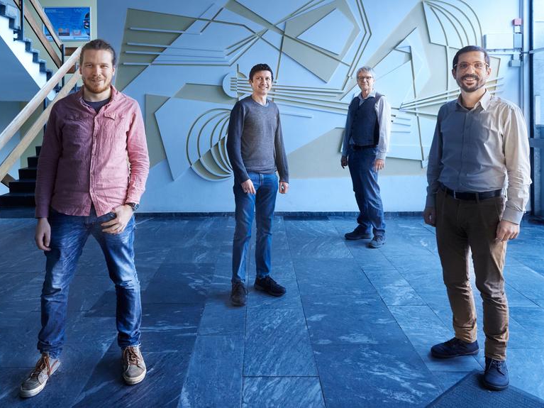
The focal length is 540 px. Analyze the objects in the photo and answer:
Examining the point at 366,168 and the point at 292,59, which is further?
the point at 292,59

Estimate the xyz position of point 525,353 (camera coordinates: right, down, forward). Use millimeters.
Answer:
(1340, 786, 2832)

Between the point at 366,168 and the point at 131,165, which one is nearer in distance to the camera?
the point at 131,165

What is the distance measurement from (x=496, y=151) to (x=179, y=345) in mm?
1904

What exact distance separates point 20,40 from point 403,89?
480cm

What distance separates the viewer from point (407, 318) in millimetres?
3316

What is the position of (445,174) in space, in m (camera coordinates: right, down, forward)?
(0.86, -0.14, 2.66)

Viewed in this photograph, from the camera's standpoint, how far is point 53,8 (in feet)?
35.0

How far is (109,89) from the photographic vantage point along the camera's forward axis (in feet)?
8.08

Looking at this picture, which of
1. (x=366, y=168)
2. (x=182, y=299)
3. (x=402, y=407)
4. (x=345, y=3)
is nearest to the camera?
(x=402, y=407)

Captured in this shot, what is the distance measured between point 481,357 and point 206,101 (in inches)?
186

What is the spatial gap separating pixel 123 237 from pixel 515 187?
1.78 metres

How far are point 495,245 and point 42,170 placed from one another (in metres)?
2.08

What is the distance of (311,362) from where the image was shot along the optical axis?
108 inches

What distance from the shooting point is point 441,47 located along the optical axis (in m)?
6.54

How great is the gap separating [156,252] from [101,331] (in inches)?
73.9

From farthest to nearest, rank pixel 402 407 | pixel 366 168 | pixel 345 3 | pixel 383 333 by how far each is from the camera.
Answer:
pixel 345 3 > pixel 366 168 > pixel 383 333 > pixel 402 407

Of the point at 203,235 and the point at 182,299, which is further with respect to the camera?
the point at 203,235

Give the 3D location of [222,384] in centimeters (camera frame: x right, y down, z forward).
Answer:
(-23, 84, 251)

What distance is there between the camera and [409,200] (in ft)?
22.4

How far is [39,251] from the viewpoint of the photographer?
4.98m

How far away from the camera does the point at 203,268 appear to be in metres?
4.46

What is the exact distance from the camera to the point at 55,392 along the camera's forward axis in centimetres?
243
